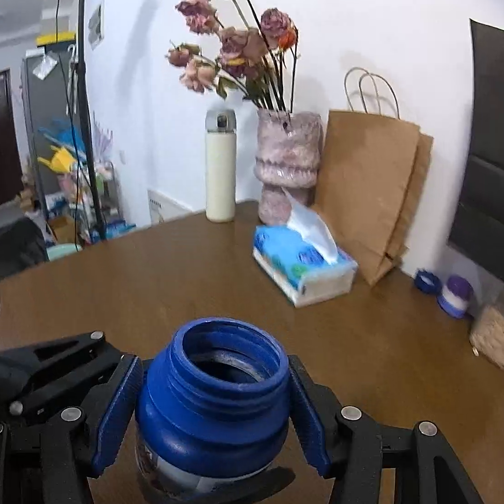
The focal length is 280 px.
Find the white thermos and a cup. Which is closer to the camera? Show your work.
White thermos: at (220, 171), depth ~ 51.9 cm
Cup: at (215, 405), depth ~ 8.0 cm
Depths: 8.0 < 51.9
Closer: cup
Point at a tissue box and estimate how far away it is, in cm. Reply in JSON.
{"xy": [306, 267], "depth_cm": 33.8}
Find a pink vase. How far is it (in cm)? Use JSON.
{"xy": [288, 157], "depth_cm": 45.5}
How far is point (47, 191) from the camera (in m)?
2.180
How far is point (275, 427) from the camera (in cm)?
8.7
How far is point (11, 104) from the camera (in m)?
2.441
